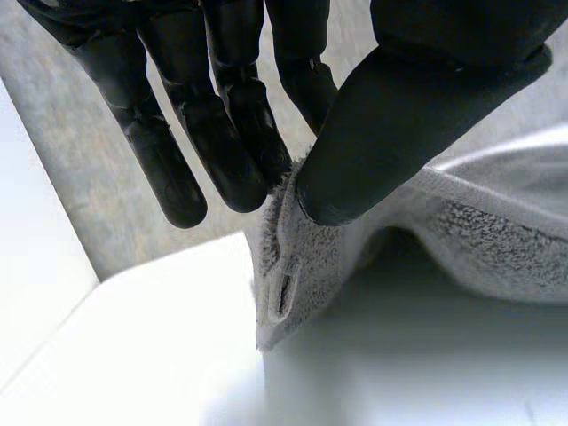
Give me the range from the camera to the point at 169,318. -> about 406 mm
For this image, determine the depth of the point at 153,268. -> about 589 mm
Depth of the point at 54,123 from the viewer? -> about 595 mm
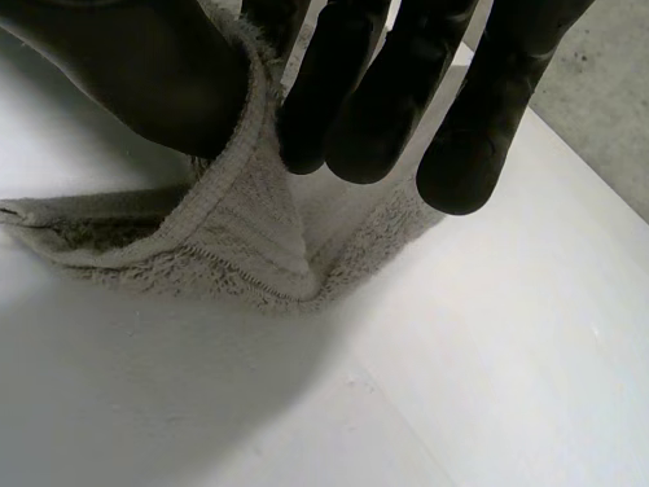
Give me the range from the camera to the point at 586,235. -> about 494 mm
For this image, determine the depth of the point at 617,342. -> about 409 mm
Depth of the point at 600,213 from the viewer? -> about 544 mm
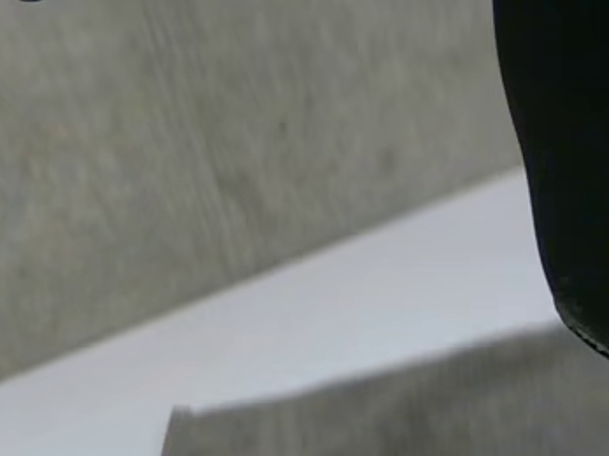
Give me the range from the camera to the point at 418,244. -> about 756 mm
For this image, determine the depth of the point at 220,449. -> about 469 mm
Depth of the point at 100,360 from the viewer? -> about 674 mm
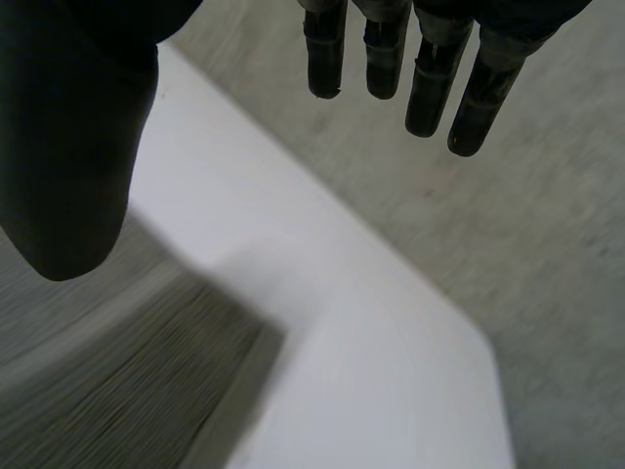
Give me the range from the camera to the point at 260,116. -> about 640 mm
For this image, determine the depth of the point at 359,301. -> about 482 mm
Depth of the point at 411,298 from the viewer? -> about 562 mm
